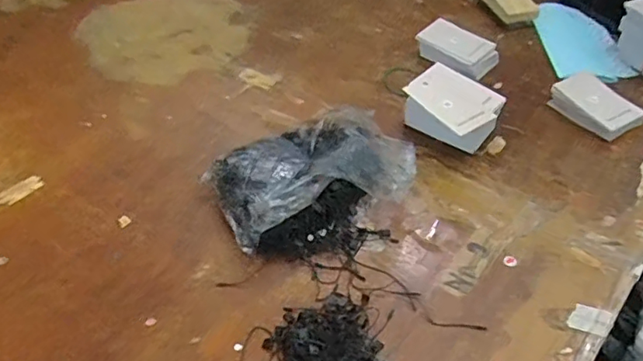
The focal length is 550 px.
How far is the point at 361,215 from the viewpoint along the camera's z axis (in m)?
0.480

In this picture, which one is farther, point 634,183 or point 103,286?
point 634,183

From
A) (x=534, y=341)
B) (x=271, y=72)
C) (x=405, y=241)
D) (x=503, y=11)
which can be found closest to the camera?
(x=534, y=341)

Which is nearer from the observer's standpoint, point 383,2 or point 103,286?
point 103,286

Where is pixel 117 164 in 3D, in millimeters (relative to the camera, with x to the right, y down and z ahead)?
(-203, -15, 544)

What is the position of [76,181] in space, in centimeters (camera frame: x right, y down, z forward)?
(-23.9, 0.1, 53.1)

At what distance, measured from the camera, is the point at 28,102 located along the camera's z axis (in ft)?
2.005

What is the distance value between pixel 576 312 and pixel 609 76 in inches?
12.93

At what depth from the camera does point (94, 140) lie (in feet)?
1.858

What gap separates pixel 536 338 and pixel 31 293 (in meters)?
0.398

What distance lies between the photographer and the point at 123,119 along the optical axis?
588 millimetres

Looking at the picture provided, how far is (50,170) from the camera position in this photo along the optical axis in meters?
0.539

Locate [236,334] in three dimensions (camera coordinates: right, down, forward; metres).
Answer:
(-0.065, 0.119, 0.418)

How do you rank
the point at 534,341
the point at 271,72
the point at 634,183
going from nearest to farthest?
1. the point at 534,341
2. the point at 634,183
3. the point at 271,72

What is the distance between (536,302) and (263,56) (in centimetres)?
41.7

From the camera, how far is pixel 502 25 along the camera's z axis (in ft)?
2.333

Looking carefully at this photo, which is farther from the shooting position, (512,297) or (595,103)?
(595,103)

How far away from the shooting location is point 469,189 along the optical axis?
0.519 metres

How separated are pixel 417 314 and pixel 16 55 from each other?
1.874 ft

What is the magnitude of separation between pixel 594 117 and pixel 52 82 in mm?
599

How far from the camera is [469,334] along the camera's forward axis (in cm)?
41.6

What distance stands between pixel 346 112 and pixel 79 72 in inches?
13.24

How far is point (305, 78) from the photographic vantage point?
0.633m
